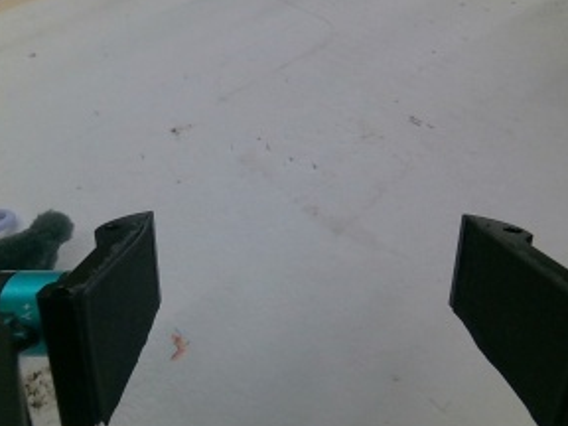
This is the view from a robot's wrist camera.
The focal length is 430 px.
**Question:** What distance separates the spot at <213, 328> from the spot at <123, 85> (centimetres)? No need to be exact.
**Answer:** 19

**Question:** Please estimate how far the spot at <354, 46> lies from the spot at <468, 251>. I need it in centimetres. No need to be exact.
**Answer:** 26

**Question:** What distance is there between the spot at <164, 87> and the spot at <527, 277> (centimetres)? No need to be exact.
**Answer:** 26

